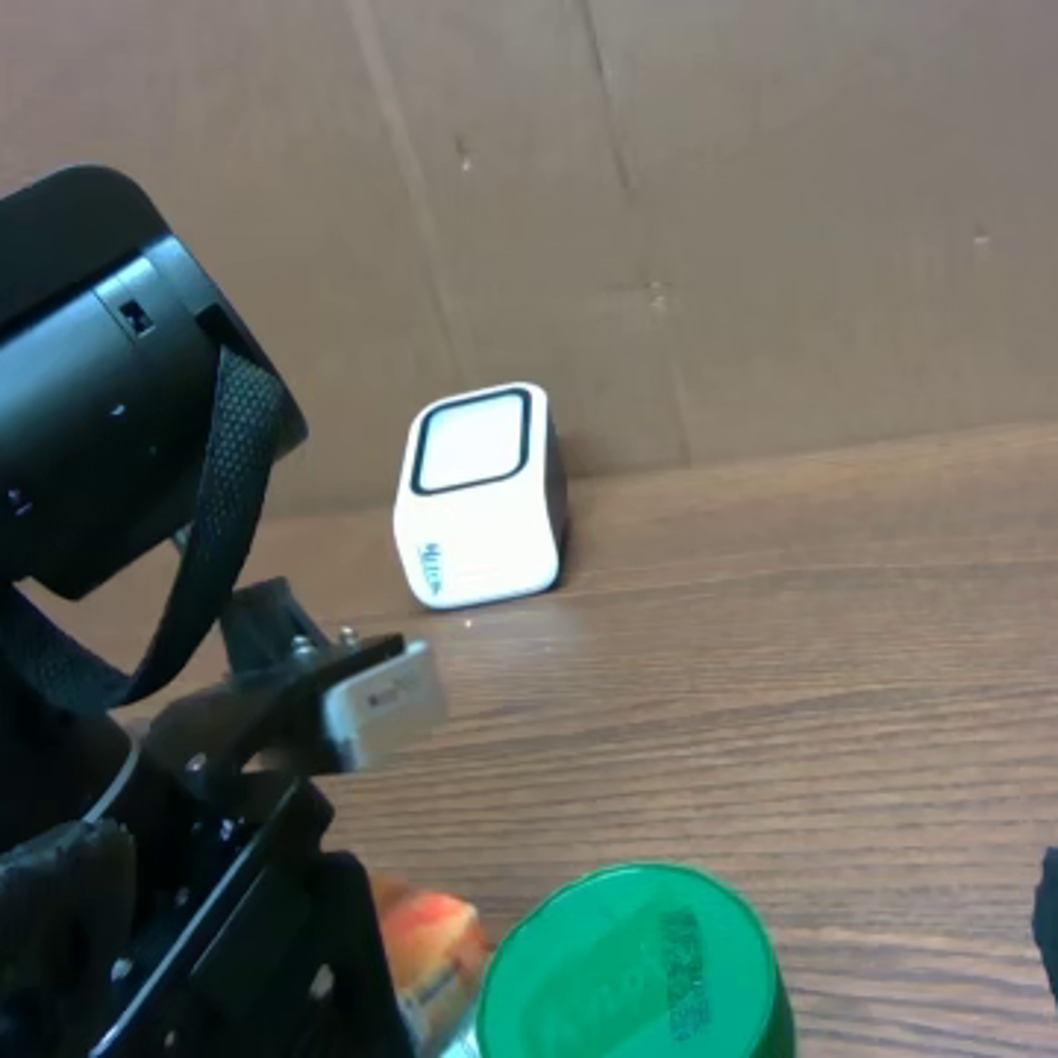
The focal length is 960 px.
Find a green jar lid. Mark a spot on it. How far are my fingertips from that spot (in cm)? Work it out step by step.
Where the fingertips would meet: at (585, 875), depth: about 9.5 cm
Green jar lid: at (633, 971), depth: about 20.3 cm
Forward = object depth - fingertip depth = 20.3 - 9.5 = 10.8 cm
Right of the fingertips: about 1.0 cm
Down from the fingertips: about 6.1 cm
Distance = sqrt(forward^2 + right^2 + down^2) = sqrt(10.8^2 + 1.0^2 + 6.1^2) = 12.4 cm
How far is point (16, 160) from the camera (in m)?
0.689
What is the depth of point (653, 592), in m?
0.507
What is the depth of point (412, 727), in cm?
26.3
